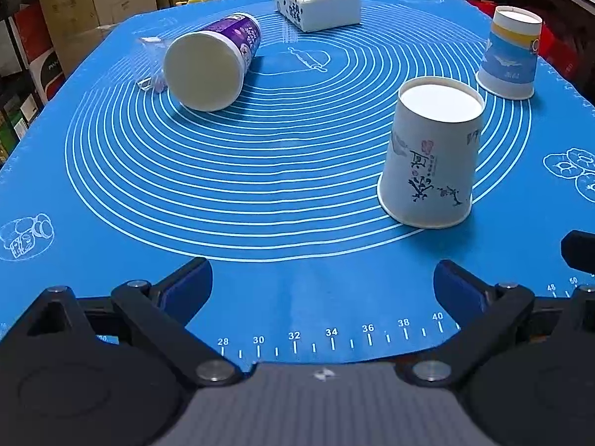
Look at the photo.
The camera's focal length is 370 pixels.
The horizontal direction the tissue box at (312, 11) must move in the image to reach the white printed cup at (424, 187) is right.
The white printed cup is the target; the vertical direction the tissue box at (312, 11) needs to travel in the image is down.
